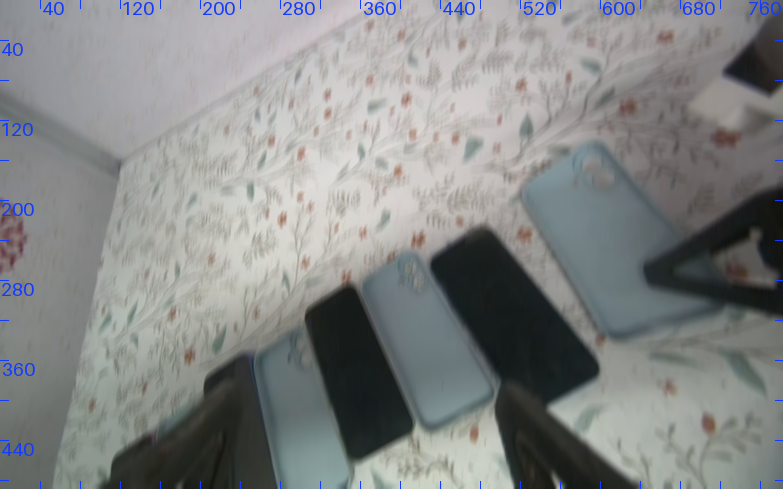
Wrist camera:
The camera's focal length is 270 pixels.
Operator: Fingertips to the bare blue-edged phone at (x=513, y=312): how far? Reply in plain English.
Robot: I'd put it at 0.203 m.
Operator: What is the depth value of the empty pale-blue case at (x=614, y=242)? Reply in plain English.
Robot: It's about 0.241 m away.
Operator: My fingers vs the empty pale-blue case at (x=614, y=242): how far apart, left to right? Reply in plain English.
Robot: 0.220 m to the right, approximately.
